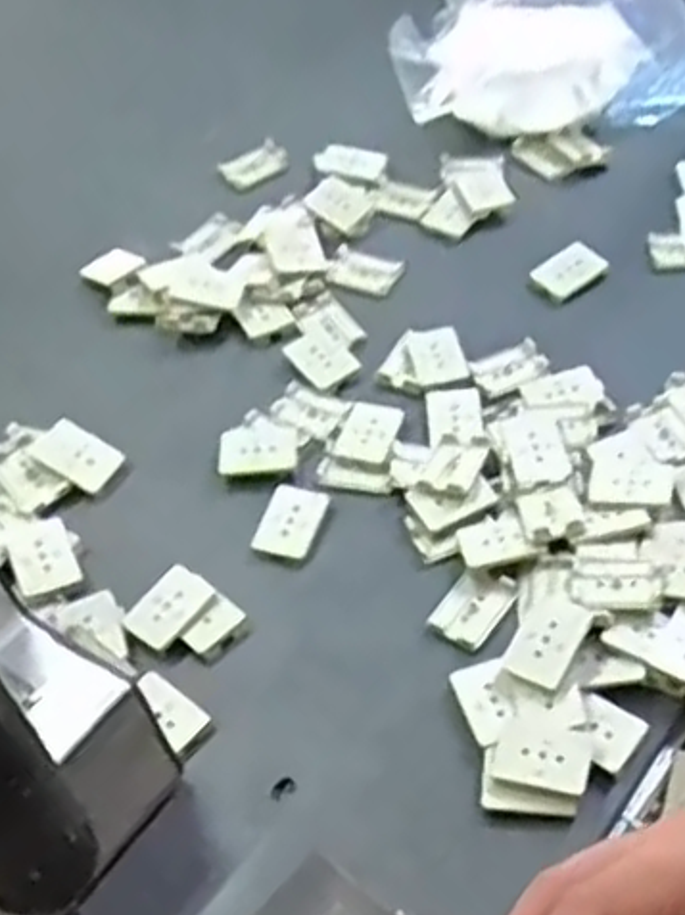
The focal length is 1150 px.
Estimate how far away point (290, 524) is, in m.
0.55
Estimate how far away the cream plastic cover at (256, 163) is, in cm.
71.7
